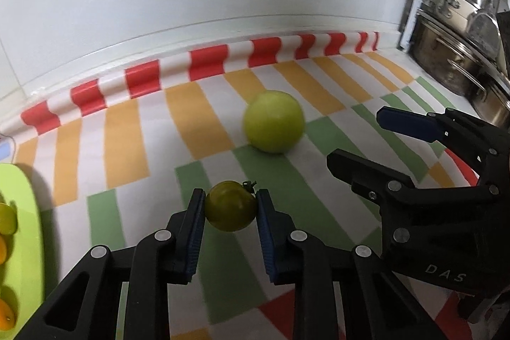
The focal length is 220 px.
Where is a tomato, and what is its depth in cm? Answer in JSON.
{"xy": [231, 206], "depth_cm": 10.4}
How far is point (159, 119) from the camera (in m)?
0.201
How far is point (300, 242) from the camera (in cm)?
7.1
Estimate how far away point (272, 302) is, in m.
0.101
